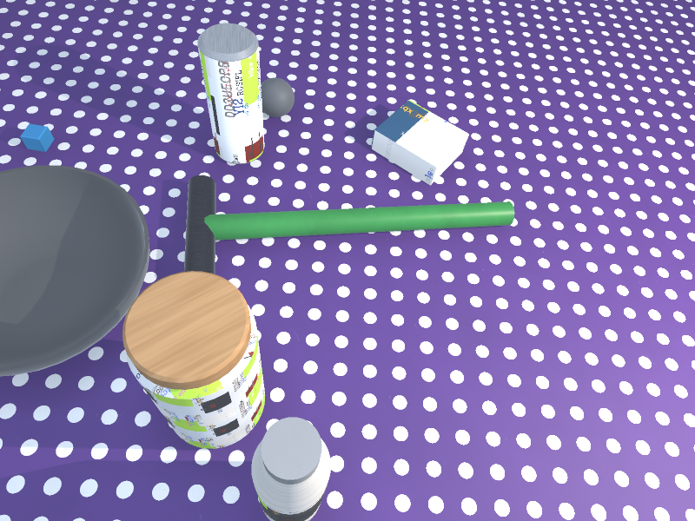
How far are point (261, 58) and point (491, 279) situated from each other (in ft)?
1.33

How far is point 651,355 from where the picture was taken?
46.2 centimetres

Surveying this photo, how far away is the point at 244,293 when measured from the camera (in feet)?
1.50

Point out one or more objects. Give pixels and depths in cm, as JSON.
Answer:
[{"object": "block", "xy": [37, 137], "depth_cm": 50.9}, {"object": "ball", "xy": [276, 97], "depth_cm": 55.4}, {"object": "bottle", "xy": [291, 471], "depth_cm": 24.3}, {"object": "box", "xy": [419, 141], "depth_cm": 54.4}]

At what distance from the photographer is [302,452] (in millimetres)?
248

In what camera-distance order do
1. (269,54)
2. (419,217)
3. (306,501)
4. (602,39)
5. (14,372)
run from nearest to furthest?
(306,501) < (14,372) < (419,217) < (269,54) < (602,39)

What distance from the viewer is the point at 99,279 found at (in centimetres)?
44.6

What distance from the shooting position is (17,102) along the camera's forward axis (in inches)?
22.08

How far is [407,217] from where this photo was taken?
0.49 meters

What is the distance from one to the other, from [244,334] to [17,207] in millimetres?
302

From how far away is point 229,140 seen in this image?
508 mm

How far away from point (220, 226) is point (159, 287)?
7.14 inches

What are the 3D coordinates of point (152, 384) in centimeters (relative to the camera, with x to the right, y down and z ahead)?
(-10.8, 6.8, 27.8)

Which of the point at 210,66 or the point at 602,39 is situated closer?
the point at 210,66

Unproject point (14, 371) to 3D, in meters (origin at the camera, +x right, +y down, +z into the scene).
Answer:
(-0.228, 0.076, 0.343)

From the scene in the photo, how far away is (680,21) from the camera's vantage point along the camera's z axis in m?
0.80

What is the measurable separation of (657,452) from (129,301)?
0.44 metres

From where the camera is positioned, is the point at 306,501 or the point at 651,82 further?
the point at 651,82
